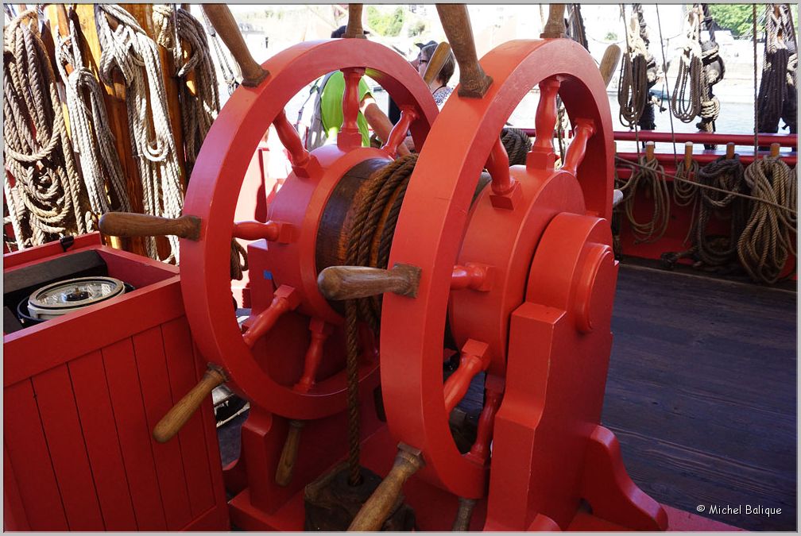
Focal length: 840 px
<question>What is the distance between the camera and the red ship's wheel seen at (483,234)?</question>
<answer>The depth is 7.6 feet.</answer>
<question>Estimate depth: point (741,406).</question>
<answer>The camera is 11.5 feet from point (741,406).</answer>
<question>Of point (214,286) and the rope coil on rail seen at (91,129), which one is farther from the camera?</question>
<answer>I think the rope coil on rail seen at (91,129).</answer>
